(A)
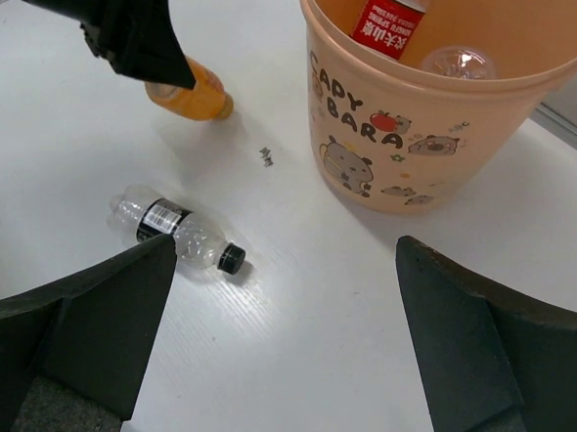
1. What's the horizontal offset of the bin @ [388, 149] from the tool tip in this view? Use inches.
right by 3.2
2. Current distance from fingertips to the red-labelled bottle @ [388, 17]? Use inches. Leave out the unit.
12.4
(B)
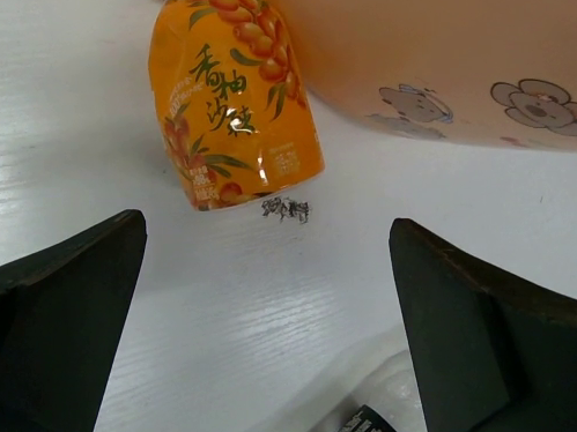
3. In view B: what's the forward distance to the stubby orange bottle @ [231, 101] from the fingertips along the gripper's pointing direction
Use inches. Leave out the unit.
1.9
